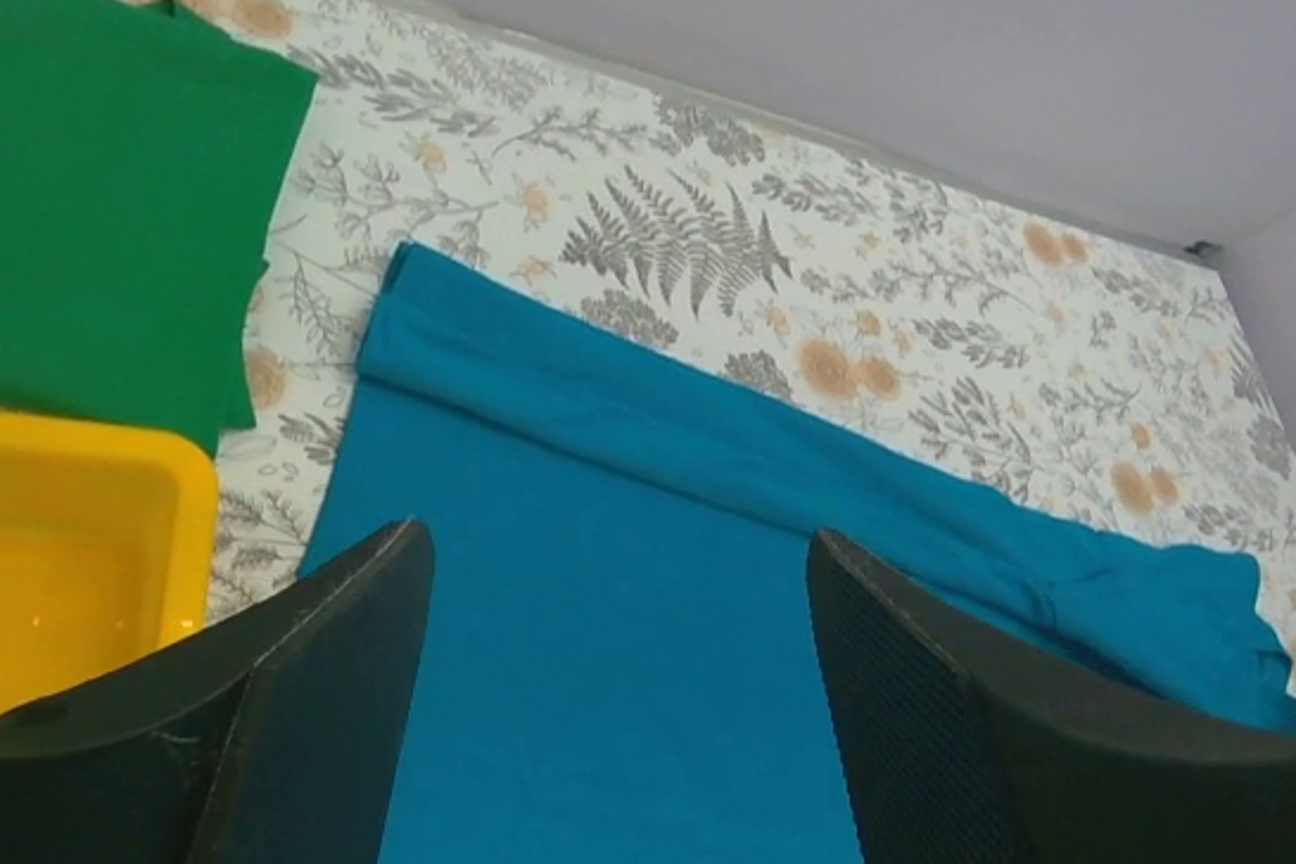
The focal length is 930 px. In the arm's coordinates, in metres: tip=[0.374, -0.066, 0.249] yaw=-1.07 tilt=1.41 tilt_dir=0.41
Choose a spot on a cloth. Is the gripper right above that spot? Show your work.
Cloth: at (86, 150)
Going straight down, the gripper lands at: (305, 766)
Offset right in the image ≈ -0.126 m
Offset up in the image ≈ 0.215 m
Image right, in the arm's axes = (cos(yaw), sin(yaw)) = (cos(-1.07), sin(-1.07)) = (0.480, -0.877)
Image up, in the arm's axes = (-sin(yaw), cos(yaw)) = (0.877, 0.480)
Move = offset right * image right + offset up * image up = -0.126 * (0.480, -0.877) + 0.215 * (0.877, 0.480) = (0.128, 0.214) m
Goal = tip + move = (0.374, -0.066) + (0.128, 0.214) = (0.502, 0.148) m
Distance to move = sqrt(0.128^2 + 0.214^2) = 0.249 m
Lined up (within 0.02 m)? 0.249 >= 0.02, so no
